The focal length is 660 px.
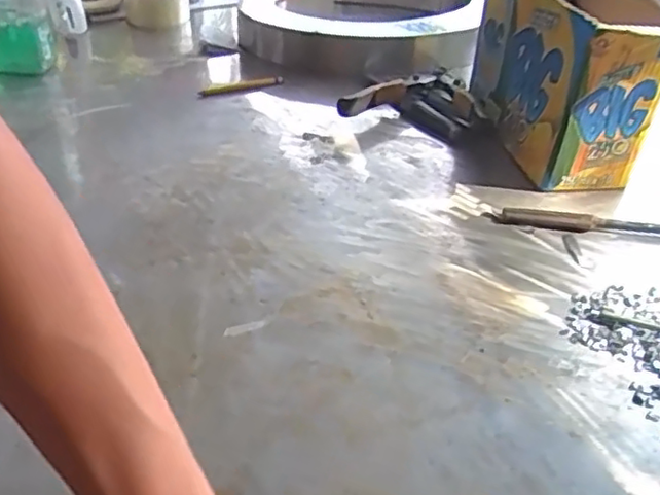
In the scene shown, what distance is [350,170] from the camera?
0.721 metres

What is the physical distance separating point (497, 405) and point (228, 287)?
0.235m

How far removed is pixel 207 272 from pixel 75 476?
308 millimetres

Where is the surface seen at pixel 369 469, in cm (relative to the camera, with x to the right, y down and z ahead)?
(2.5, 14.1, 41.0)

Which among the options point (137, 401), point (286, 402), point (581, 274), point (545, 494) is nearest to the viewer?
point (137, 401)

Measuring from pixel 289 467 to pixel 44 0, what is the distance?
73.0 centimetres

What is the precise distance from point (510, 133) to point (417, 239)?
21.7 centimetres

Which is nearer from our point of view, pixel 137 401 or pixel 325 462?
pixel 137 401

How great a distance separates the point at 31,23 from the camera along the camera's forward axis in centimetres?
87.4

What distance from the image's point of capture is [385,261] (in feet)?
1.933

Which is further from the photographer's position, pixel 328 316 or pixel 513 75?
pixel 513 75

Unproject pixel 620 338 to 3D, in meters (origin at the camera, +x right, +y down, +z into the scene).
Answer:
(0.227, 0.071, 0.515)

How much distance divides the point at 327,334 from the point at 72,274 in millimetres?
265

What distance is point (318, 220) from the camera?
2.116 feet

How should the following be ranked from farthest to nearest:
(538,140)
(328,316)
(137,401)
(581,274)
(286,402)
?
(538,140) → (581,274) → (328,316) → (286,402) → (137,401)

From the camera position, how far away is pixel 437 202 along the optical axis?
0.673 m

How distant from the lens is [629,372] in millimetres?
489

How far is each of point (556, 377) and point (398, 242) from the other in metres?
0.198

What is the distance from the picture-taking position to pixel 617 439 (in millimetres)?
437

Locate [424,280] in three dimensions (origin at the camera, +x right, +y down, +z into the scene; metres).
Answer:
(0.082, 0.029, 0.572)

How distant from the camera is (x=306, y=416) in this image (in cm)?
44.0

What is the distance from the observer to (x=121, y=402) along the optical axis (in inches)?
10.60

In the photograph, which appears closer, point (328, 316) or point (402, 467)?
point (402, 467)
